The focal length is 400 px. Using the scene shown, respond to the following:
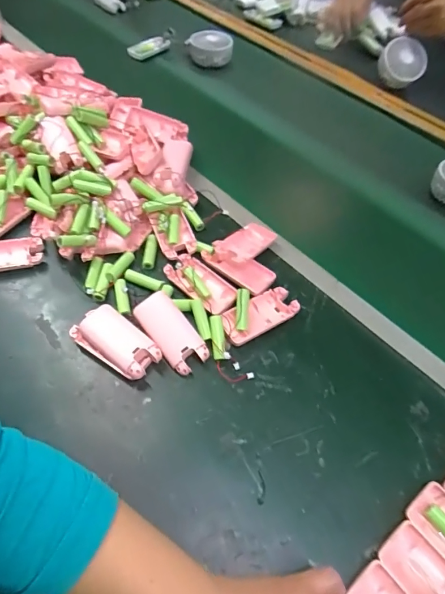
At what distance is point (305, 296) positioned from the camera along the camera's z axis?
50.2 cm

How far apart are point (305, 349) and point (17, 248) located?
386mm

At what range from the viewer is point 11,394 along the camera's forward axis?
42.2 centimetres

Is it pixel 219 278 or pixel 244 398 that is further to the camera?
pixel 219 278

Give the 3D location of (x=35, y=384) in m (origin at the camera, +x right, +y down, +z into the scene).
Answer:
(-0.199, 0.093, 0.426)

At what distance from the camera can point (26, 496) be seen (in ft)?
0.89

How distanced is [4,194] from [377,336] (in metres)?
0.52

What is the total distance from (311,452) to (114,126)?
51.7 cm

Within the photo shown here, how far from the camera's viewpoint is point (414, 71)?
2.556 feet

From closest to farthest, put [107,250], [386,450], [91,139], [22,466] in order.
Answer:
[22,466]
[386,450]
[107,250]
[91,139]

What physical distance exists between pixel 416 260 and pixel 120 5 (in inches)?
36.88

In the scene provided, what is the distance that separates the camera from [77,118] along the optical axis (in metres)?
0.56

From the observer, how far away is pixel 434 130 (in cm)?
71.8

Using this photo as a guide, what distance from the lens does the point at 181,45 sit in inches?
33.81

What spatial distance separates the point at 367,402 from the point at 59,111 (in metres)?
0.56

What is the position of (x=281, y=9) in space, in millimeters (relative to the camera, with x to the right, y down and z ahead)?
(139, -675, 940)

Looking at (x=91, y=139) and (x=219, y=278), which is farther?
(x=91, y=139)

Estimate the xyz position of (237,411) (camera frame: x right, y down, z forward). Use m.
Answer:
(0.016, 0.119, 0.416)

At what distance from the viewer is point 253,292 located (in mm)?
486

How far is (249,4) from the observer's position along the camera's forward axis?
1004mm

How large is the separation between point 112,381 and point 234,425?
0.14m

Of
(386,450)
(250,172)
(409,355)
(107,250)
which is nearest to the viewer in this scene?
(386,450)

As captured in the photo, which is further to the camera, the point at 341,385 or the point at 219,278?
the point at 219,278
